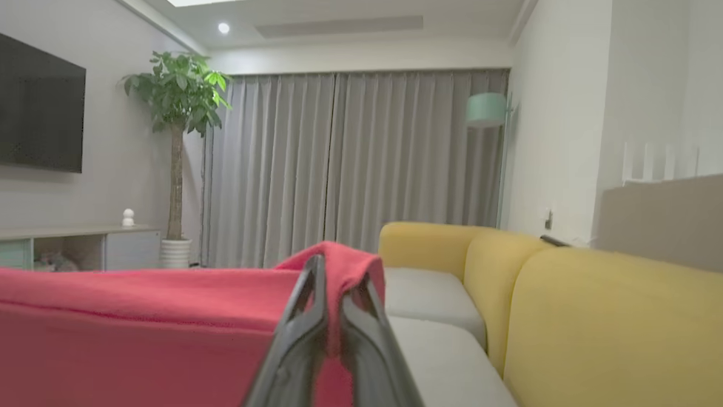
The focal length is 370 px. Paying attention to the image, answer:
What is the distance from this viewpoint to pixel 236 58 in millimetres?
3768

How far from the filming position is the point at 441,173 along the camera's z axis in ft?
11.264

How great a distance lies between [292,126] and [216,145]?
33.86 inches

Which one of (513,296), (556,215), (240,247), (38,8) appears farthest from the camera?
(240,247)

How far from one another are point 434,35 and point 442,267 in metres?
2.155

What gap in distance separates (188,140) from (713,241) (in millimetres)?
3795

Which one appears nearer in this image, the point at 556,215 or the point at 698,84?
the point at 698,84

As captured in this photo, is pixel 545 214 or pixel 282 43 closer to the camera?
pixel 545 214

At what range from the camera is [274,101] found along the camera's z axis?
12.190ft

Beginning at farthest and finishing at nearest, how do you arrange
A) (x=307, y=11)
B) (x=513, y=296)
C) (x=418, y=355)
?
(x=307, y=11) > (x=513, y=296) > (x=418, y=355)

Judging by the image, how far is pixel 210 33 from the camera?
3543mm

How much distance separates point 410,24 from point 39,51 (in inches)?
106.28

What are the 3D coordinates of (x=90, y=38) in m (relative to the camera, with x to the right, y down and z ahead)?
(-1.914, -1.173, 2.483)

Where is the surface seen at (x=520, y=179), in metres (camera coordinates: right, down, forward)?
(1.096, -0.161, 2.641)

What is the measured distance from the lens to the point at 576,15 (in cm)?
185.9

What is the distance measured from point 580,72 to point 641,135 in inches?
18.39

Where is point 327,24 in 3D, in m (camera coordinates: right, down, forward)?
(-0.309, -1.579, 3.349)

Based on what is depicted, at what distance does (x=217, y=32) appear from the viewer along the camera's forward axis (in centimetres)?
351.0

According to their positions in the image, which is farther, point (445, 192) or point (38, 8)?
point (445, 192)

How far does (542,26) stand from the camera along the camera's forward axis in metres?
2.480

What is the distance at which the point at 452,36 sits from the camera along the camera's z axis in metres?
3.446

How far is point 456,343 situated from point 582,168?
99.5cm

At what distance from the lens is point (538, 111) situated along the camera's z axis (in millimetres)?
2380
